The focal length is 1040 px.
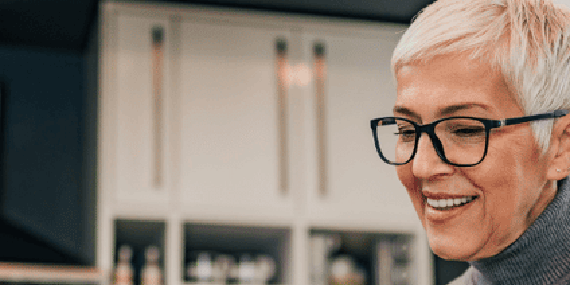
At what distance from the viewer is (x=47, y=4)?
3.16 m

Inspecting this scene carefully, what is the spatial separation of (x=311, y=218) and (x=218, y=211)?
0.28 m

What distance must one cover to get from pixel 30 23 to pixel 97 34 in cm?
27

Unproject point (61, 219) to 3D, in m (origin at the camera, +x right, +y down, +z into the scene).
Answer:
(-0.73, 0.25, 3.38)

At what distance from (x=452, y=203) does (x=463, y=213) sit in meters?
0.02

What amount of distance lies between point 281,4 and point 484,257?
6.62 ft

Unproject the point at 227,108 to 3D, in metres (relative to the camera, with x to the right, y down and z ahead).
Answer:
(-0.17, -0.10, 3.14)

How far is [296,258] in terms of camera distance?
3.06m

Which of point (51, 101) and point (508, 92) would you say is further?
point (51, 101)

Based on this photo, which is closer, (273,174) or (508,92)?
(508,92)

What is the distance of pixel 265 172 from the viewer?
10.2 feet

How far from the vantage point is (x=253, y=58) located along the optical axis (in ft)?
10.5

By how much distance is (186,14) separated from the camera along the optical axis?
318 cm

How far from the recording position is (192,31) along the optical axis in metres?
3.18

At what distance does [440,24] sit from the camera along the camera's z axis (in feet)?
4.24

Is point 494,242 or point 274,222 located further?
point 274,222

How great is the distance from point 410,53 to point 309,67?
1.97m

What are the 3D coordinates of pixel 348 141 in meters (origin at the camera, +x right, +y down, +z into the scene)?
(0.20, 0.00, 3.22)

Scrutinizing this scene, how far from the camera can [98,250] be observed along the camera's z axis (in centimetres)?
291

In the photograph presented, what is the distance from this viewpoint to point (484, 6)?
51.1 inches

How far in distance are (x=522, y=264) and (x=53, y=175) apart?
2353mm
